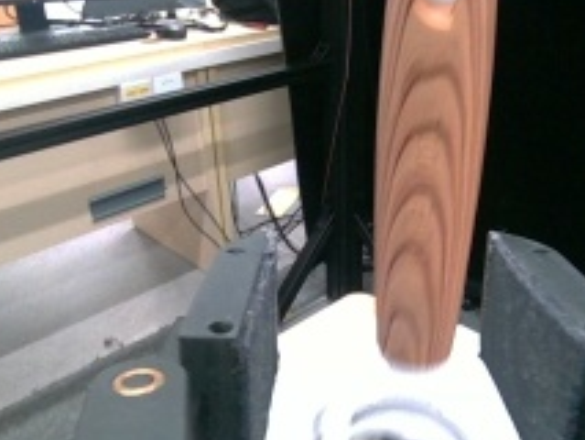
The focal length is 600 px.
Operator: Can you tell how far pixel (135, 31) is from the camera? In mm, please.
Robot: 1540 millimeters.
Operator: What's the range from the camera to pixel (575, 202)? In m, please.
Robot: 1.162 meters.
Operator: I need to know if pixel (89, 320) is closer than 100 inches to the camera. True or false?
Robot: True.
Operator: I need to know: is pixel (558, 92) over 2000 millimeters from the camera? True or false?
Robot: False.
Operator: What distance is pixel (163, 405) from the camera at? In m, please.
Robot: 0.064 meters.
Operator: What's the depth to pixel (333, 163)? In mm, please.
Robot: 1471 millimeters.
